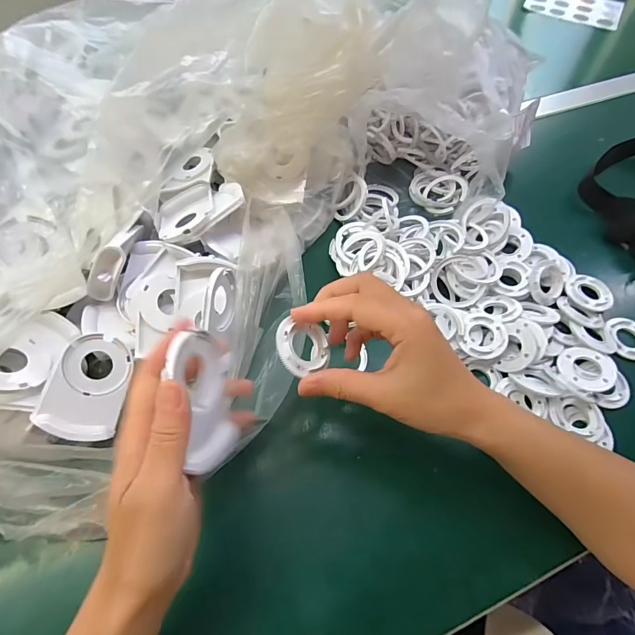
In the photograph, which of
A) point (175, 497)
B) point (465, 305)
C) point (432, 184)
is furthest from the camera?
point (432, 184)

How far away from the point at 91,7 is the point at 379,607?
2.446 ft

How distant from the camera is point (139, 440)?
20.3 centimetres

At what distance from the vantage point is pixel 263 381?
1.078 ft

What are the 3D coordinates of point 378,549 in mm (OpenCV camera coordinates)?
(45, 171, 285)

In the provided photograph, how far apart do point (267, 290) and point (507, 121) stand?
0.30 metres

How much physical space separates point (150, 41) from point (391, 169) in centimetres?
29.3

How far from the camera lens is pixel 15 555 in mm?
272

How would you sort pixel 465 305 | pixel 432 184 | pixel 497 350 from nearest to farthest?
pixel 497 350 < pixel 465 305 < pixel 432 184

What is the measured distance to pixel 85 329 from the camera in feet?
1.11

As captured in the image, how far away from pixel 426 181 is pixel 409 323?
0.30 meters

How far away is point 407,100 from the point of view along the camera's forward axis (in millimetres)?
365

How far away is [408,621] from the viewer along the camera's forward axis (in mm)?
262

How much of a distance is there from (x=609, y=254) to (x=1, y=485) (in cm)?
61.4

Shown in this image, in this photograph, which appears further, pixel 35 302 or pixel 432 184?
pixel 432 184

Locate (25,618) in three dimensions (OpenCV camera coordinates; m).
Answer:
(-0.192, 0.198, 0.255)

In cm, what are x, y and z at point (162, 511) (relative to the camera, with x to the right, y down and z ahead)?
(-7.4, 9.3, 18.6)

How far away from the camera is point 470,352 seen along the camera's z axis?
34.3 centimetres

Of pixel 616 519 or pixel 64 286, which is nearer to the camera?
pixel 616 519

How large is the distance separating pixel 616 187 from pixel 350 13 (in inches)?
17.61

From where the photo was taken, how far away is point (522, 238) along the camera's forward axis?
41.0 cm

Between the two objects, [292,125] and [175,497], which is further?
[292,125]

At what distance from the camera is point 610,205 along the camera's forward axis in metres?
0.45
